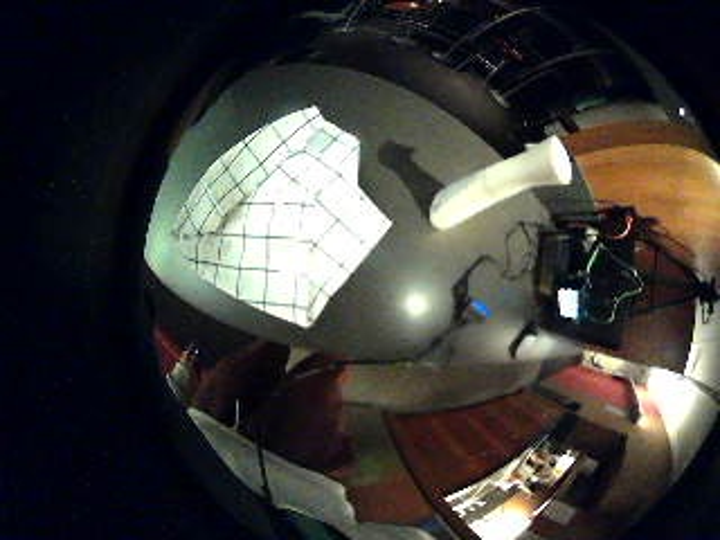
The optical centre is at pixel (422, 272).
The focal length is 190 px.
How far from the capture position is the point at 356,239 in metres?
0.307
